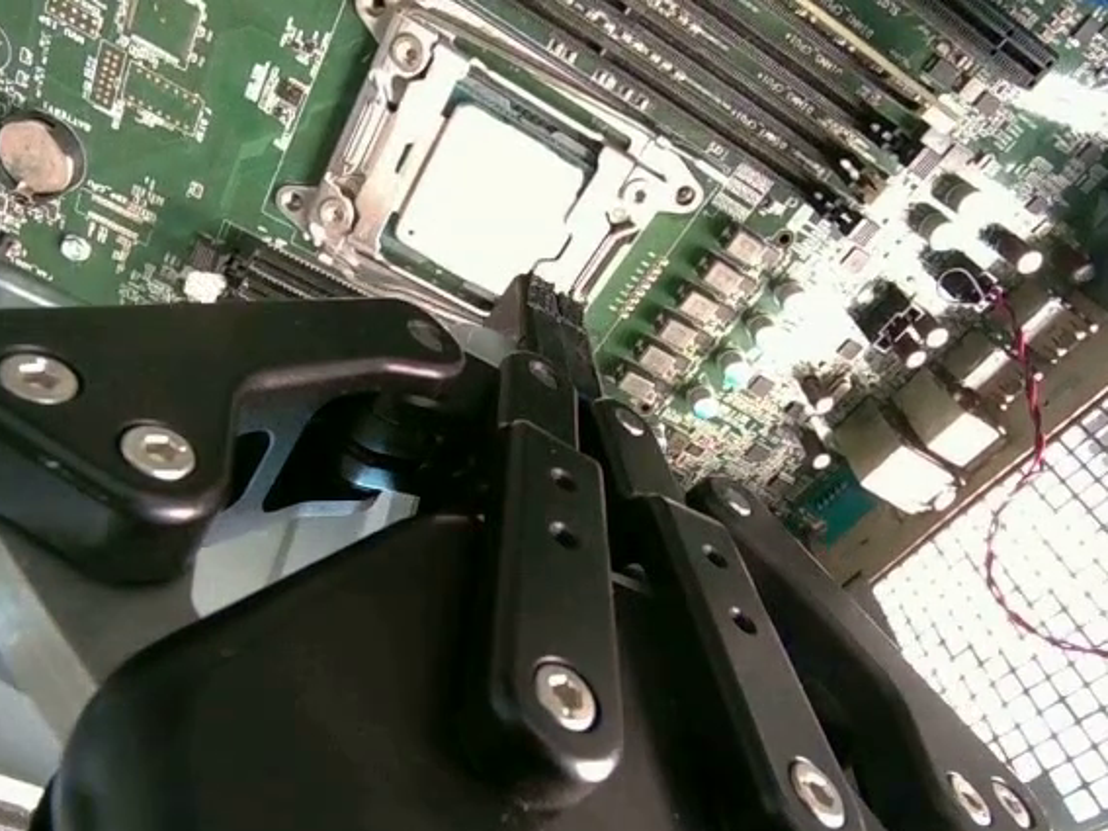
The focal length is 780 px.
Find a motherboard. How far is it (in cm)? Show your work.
Location: (788, 200)
Opposite edges: (18, 269), (1095, 269)
Size in the image = 1095 - 18 = 1077 px
True size ≈ 31.5 cm
Depth = focal length · true size / size in the image = 780 · 31.5 / 1077 = 22.8 cm
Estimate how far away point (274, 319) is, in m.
0.104
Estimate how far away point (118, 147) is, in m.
0.215
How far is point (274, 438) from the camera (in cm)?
9.9
